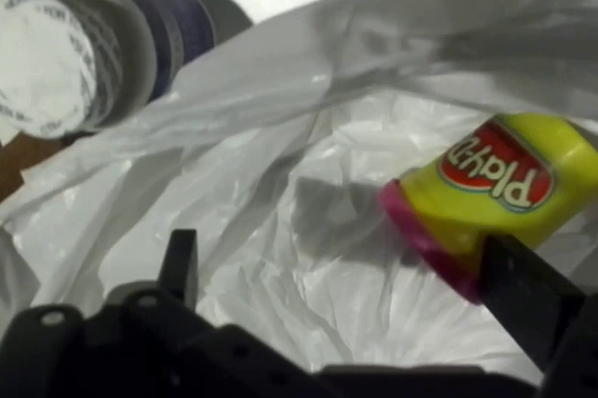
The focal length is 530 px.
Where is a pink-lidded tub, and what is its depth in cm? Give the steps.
Location: (565, 166)
Opposite edges: (462, 140), (546, 239)
Span in the image = sqrt((546 - 462)**2 + (239 - 140)**2) = 130 px
True span ~ 3.7 cm
Depth = focal length * true span / span in the image = 530 * 3.7 / 130 = 15.1 cm
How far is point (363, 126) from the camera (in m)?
0.20
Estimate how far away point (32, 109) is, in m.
0.15
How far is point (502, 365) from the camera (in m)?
0.21
